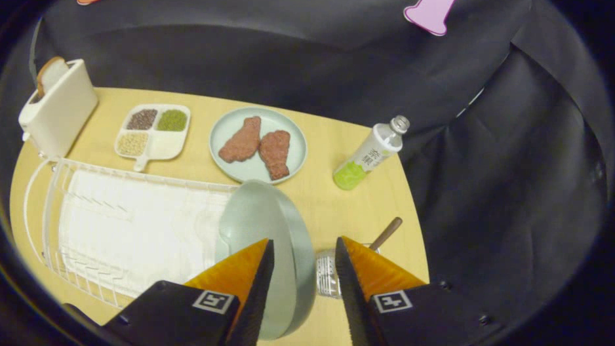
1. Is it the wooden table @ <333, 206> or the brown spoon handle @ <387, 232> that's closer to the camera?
the brown spoon handle
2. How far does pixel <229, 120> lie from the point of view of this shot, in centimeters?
43.6cm
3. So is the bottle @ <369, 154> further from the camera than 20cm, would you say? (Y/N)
Y
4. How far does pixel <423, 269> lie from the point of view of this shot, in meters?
0.405m
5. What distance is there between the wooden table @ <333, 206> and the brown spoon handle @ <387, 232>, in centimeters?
17.8cm
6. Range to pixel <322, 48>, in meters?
0.446m
